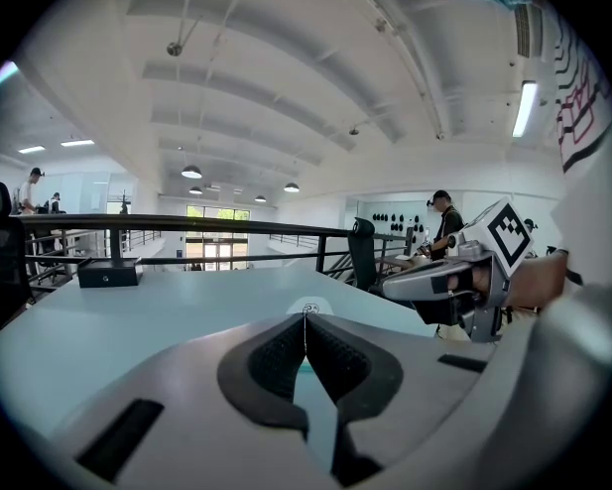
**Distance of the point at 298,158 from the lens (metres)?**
About 4.954 metres from the camera.

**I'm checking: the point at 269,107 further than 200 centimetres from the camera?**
Yes

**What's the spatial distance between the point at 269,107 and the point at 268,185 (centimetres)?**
Approximately 441.3 centimetres.

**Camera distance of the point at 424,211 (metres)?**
Approximately 4.587 metres.

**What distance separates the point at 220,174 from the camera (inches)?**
Approximately 219.6 inches.

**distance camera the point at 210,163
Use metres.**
That's 4.796 metres.

